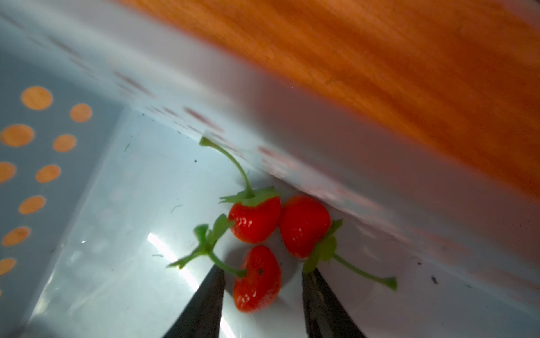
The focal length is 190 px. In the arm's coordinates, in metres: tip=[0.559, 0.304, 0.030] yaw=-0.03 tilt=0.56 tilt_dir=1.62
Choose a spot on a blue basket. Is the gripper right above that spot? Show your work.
Blue basket: pixel (122, 190)
Where the gripper would land: (266, 274)
Offset right in the image ~ -0.082 m
Offset up in the image ~ 0.039 m
Image right, in the arm's axes = (cos(yaw), sin(yaw)) = (cos(-0.03), sin(-0.03)) = (1.000, -0.030)
Image up, in the arm's axes = (-sin(yaw), cos(yaw)) = (0.030, 1.000)
Move = offset right * image right + offset up * image up = -0.082 * (1.000, -0.030) + 0.039 * (0.030, 1.000) = (-0.081, 0.041) m
New position = tip + move = (0.559, 0.304) + (-0.081, 0.041) = (0.478, 0.345) m
Length of the move = sqrt((-0.081)**2 + 0.041**2) = 0.091 m
Lined up (within 0.02 m)? 0.091 >= 0.02, so no
